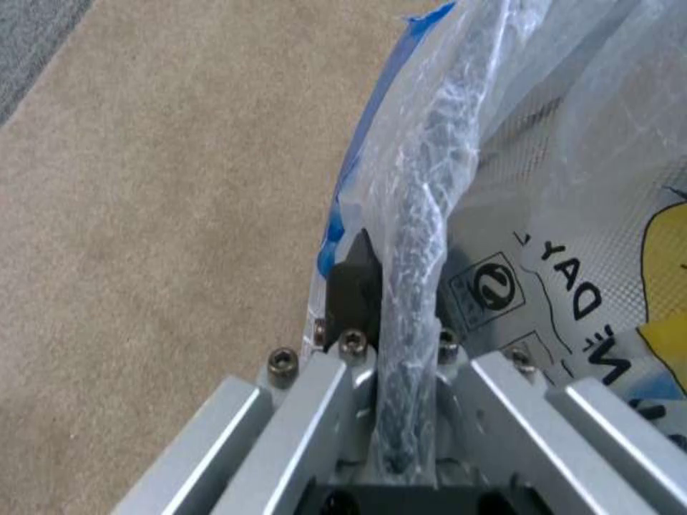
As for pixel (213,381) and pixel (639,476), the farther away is pixel (213,381).
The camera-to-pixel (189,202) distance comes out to 42 centimeters.
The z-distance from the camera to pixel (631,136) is 19 centimeters.
